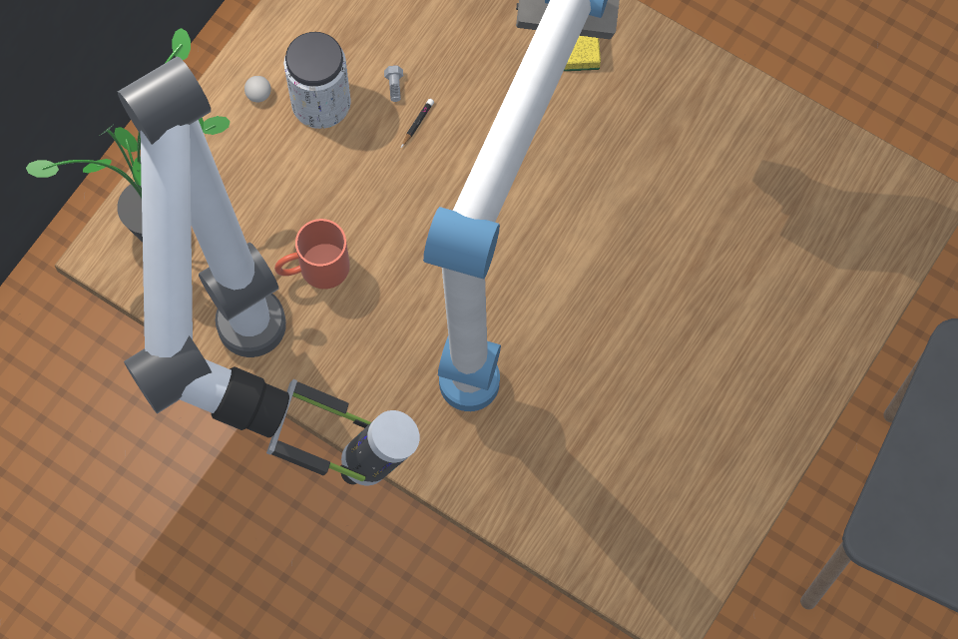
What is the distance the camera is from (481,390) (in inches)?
112.13

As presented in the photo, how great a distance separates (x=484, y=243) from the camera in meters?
2.272

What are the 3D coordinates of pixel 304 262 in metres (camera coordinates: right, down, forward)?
(-0.247, -0.081, 2.857)

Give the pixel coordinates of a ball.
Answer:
(257,89)

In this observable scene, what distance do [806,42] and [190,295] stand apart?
6.006 ft

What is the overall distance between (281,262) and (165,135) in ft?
1.756

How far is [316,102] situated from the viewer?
9.629ft

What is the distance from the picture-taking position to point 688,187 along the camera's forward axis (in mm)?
2995

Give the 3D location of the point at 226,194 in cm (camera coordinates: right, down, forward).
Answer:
(-32.2, -15.9, 255.9)

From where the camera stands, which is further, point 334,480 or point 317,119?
point 334,480

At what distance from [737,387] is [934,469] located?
43.1cm

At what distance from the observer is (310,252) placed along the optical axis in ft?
9.686

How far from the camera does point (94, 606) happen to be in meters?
3.509

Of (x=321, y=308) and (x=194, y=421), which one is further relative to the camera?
(x=194, y=421)

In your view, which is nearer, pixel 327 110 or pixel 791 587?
pixel 327 110

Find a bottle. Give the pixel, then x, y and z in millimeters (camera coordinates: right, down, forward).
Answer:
(381, 447), at (-118, 156, 2447)

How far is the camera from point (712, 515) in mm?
2824

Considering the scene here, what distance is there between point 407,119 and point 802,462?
779 mm

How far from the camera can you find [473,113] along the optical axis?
303.5cm
